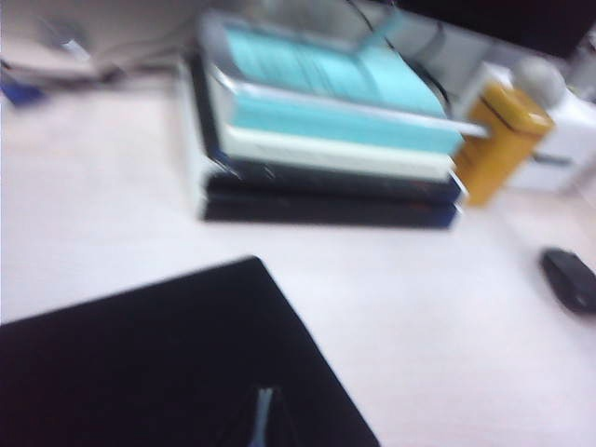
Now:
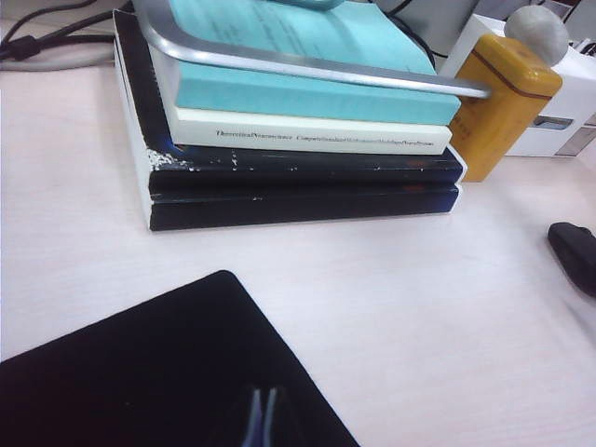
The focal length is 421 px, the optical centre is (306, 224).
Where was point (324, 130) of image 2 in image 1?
[344, 152]
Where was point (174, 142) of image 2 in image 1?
[224, 152]
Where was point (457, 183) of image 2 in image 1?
[457, 205]
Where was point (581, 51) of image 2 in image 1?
[583, 98]
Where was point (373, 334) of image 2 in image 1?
[373, 319]
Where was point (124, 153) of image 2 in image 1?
[182, 160]
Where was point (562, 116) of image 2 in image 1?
[561, 156]
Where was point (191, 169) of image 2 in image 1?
[236, 174]
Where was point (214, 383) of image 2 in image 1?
[243, 337]
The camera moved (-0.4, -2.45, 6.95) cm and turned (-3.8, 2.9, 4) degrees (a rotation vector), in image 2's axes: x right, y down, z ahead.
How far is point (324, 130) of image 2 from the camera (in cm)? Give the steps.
Match in image 1: (344, 152)
Lens distortion: small
With the camera's turn undone = (344, 152) rotated by (3.8, -2.9, -4) degrees = (317, 121)
Shift in y = 121 - 130 = -9 px, too small to triangulate
Estimated depth ~ 33.0 cm
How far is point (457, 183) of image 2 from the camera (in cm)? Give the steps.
Match in image 1: (457, 205)
Lens distortion: small
With the camera's turn undone = (457, 205) rotated by (3.8, -2.9, -4) degrees = (432, 168)
Shift in x = 432 - 457 = -25 px
Pixels from centre = 432 - 306 = 126 px
Depth = (focal length * move right - pixels from centre * move ahead) / shift = (421 * (-0.4) - 126 * 6.95) / (-25) = (-168.4 - 875.7) / (-25) = -1044.1 / (-25) = 41.8 cm
